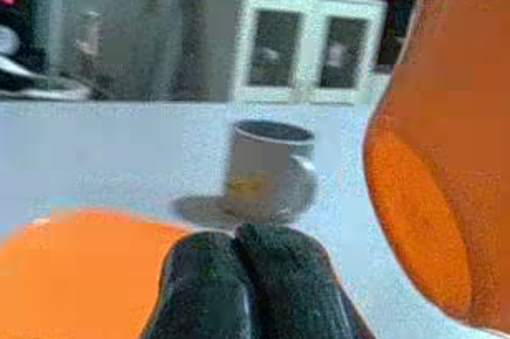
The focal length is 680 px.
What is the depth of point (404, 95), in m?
0.248
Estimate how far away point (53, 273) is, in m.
0.452
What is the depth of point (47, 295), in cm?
42.7
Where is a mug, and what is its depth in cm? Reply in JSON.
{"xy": [272, 181], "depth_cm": 60.0}
